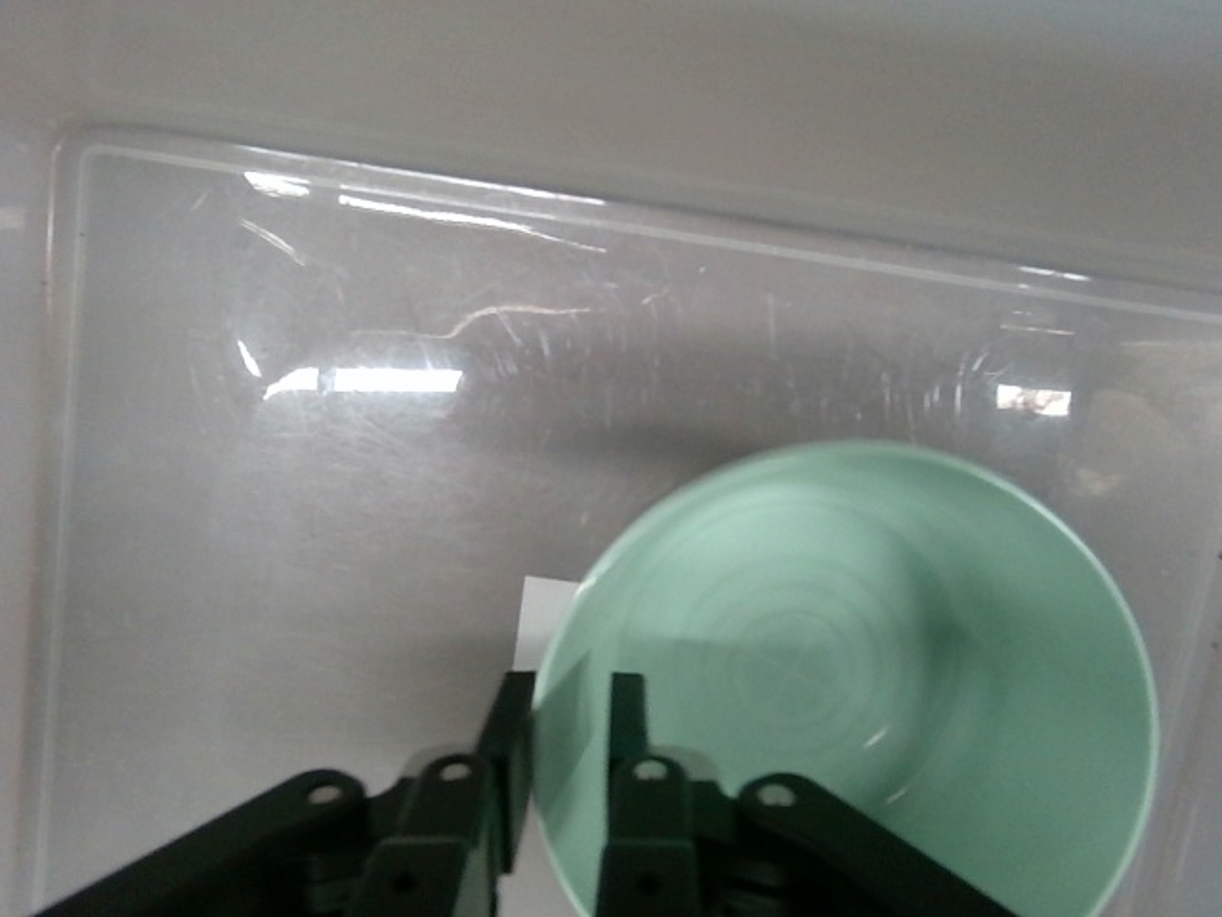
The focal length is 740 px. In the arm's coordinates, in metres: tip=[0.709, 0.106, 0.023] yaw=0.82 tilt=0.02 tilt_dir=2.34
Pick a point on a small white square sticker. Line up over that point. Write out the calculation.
Small white square sticker: pixel (543, 608)
Going straight down, the gripper lands at: (570, 746)
Error right in the picture ≈ -0.008 m
Error up in the picture ≈ 0.026 m
Picture right, in the arm's axes = (cos(yaw), sin(yaw)) = (cos(0.82), sin(0.82)) = (0.682, 0.731)
Picture up, in the arm's axes = (-sin(yaw), cos(yaw)) = (-0.731, 0.682)
Move = error right × picture right + error up × picture up = -0.008 × (0.682, 0.731) + 0.026 × (-0.731, 0.682) = (-0.024, 0.012) m
Target = tip + move = (0.709, 0.106) + (-0.024, 0.012) = (0.685, 0.118) m
Distance to move = √((-0.024)² + 0.012²) = 0.027 m
Lined up to begin with (within 0.02 m)? 0.027 ≥ 0.02, so no
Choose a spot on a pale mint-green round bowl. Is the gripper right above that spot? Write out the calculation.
Pale mint-green round bowl: pixel (860, 669)
Going straight down, the gripper lands at: (570, 746)
Error right in the picture ≈ 0.072 m
Error up in the picture ≈ 0.007 m
Picture right, in the arm's axes = (cos(yaw), sin(yaw)) = (cos(0.82), sin(0.82)) = (0.682, 0.731)
Picture up, in the arm's axes = (-sin(yaw), cos(yaw)) = (-0.731, 0.682)
Move = error right × picture right + error up × picture up = 0.072 × (0.682, 0.731) + 0.007 × (-0.731, 0.682) = (0.044, 0.057) m
Target = tip + move = (0.709, 0.106) + (0.044, 0.057) = (0.753, 0.163) m
Distance to move = √(0.044² + 0.057²) = 0.072 m
Lined up (within 0.02 m)? 0.072 ≥ 0.02, so no
